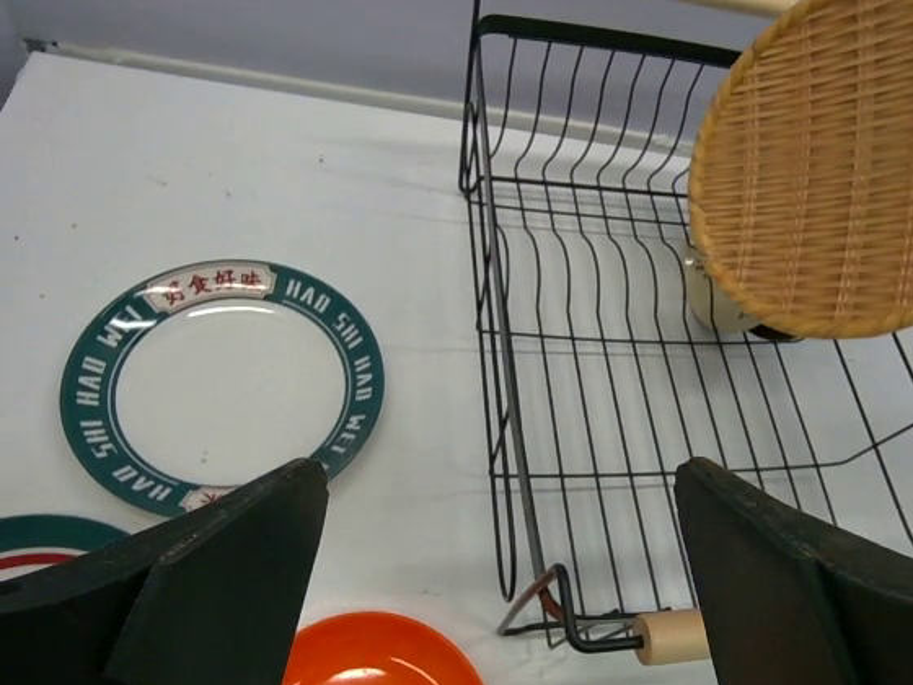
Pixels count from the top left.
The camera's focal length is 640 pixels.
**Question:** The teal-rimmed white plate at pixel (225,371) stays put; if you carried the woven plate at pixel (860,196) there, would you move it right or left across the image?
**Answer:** left

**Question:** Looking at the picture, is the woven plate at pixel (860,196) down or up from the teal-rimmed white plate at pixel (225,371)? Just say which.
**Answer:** up

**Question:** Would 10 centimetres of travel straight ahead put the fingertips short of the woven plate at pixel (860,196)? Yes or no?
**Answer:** yes

